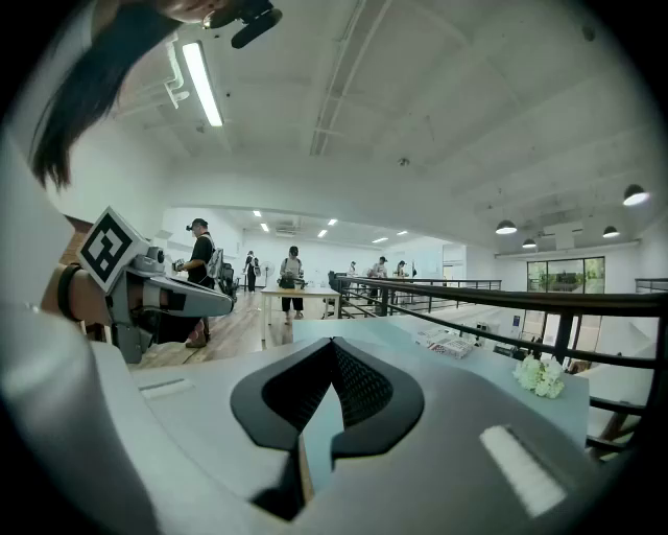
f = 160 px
State how much farther from the camera point (304, 222) is than point (256, 158). A rough figure will do. around 2.6 meters
State how much farther from the camera point (280, 163) is than the distant table near (291, 293). A rough figure will do. around 0.4 meters
State how much farther from the camera point (259, 278) is than point (284, 296). A rough figure will do. around 3.0 meters
Please tell me the depth of point (395, 306) as seen from the camera. A rough figure will do. around 1.3 meters
how far away is point (284, 296) from the distant table near (291, 293)
A rough figure will do. around 0.1 meters
What is the distance between the camera and point (242, 328)? A rough figure will do. around 2.4 meters
